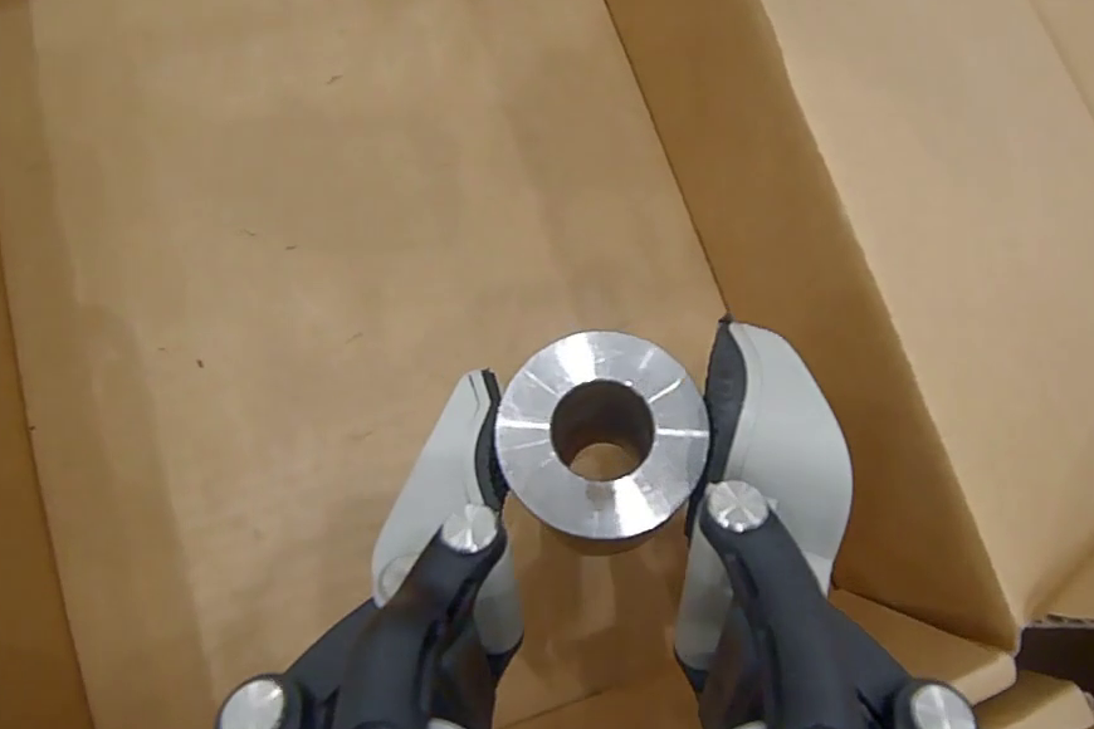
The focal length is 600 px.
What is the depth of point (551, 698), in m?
0.161
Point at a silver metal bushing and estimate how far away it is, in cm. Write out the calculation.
Pixel: (651, 475)
Edges: (539, 519), (668, 353)
Size in the image = √((668 - 539)² + (519 - 353)²) = 210 px
Real size ≈ 3.8 cm
Depth = focal length · real size / size in the image = 600 · 3.8 / 210 = 10.9 cm
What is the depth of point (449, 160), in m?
0.187
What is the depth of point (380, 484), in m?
0.168
